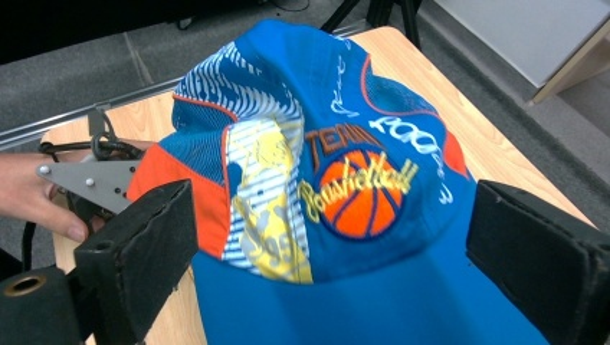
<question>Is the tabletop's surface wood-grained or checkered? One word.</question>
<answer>Wood-grained</answer>
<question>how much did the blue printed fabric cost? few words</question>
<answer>Can't tell from the photo</answer>
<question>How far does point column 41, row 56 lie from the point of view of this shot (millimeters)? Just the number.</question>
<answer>1338</answer>
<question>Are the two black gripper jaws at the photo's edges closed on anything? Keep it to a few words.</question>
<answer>No, they look open</answer>
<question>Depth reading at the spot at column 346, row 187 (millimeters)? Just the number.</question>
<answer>110</answer>
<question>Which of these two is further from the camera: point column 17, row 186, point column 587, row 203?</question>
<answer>point column 587, row 203</answer>
